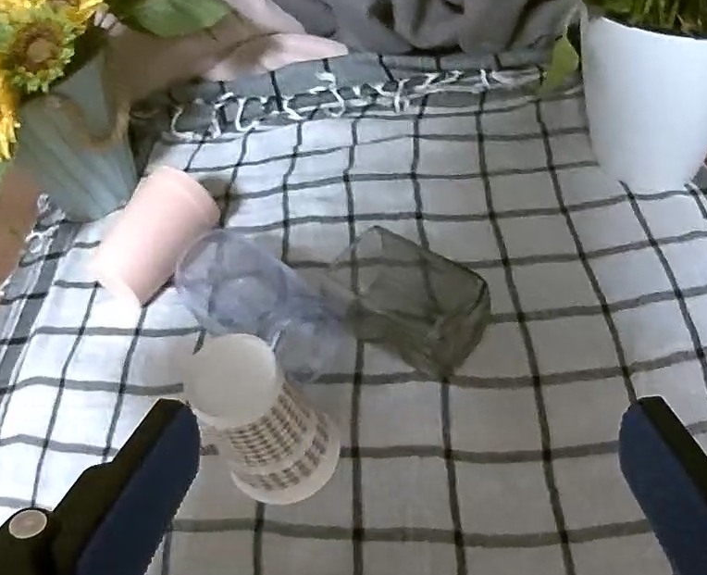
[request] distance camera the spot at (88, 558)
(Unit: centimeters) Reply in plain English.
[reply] I'd say 7.4 cm.
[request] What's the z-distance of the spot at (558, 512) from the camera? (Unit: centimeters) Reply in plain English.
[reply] Approximately 28.8 cm.
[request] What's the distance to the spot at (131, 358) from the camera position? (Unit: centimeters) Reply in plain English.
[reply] I'd estimate 42.0 cm.
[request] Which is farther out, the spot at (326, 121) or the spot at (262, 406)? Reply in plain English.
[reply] The farther one is the spot at (326, 121).
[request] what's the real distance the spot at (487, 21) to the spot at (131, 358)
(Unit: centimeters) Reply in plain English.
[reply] roughly 44.8 cm
